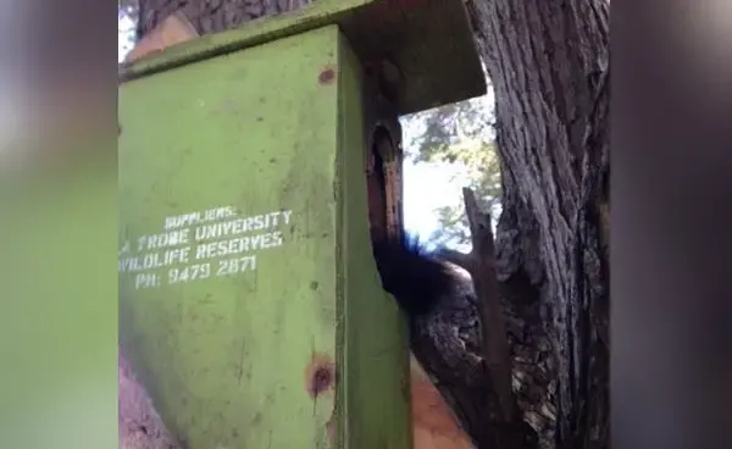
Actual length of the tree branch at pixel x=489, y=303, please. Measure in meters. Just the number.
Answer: 0.270
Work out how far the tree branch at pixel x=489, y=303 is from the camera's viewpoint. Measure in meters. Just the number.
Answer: 1.609
